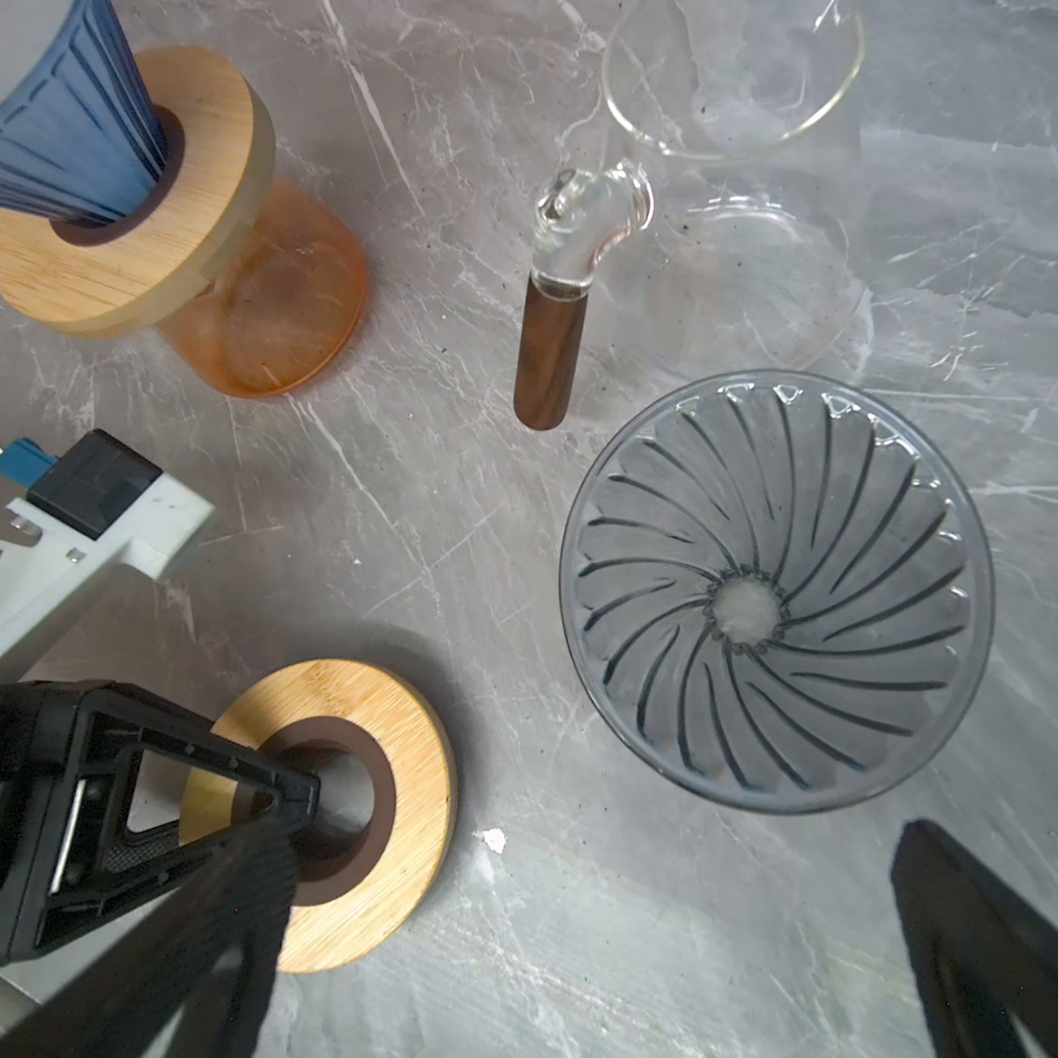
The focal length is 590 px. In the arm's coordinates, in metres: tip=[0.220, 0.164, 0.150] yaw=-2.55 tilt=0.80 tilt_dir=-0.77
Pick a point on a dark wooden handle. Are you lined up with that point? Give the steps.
Dark wooden handle: pixel (545, 349)
Spot straight below the gripper: (674, 772)
Error right in the picture ≈ -0.033 m
Error up in the picture ≈ 0.133 m
Picture right, in the arm's axes = (cos(yaw), sin(yaw)) = (cos(-2.55), sin(-2.55)) = (-0.830, -0.558)
Picture up, in the arm's axes = (-sin(yaw), cos(yaw)) = (0.558, -0.830)
Move = error right * picture right + error up * picture up = -0.033 * (-0.830, -0.558) + 0.133 * (0.558, -0.830) = (0.102, -0.092) m
Target = tip + move = (0.220, 0.164) + (0.102, -0.092) = (0.322, 0.072) m
Distance to move = sqrt(0.102^2 + (-0.092)^2) = 0.137 m
Lined up (within 0.02 m)? 0.137 >= 0.02, so no
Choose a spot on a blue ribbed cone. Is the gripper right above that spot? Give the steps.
Blue ribbed cone: pixel (32, 137)
Spot straight below the gripper: (674, 772)
Error right in the picture ≈ -0.168 m
Error up in the picture ≈ 0.173 m
Picture right, in the arm's axes = (cos(yaw), sin(yaw)) = (cos(-2.55), sin(-2.55)) = (-0.830, -0.558)
Picture up, in the arm's axes = (-sin(yaw), cos(yaw)) = (0.558, -0.830)
Move = error right * picture right + error up * picture up = -0.168 * (-0.830, -0.558) + 0.173 * (0.558, -0.830) = (0.236, -0.050) m
Target = tip + move = (0.220, 0.164) + (0.236, -0.050) = (0.456, 0.114) m
Distance to move = sqrt(0.236^2 + (-0.050)^2) = 0.241 m
Lined up (within 0.02 m)? 0.241 >= 0.02, so no
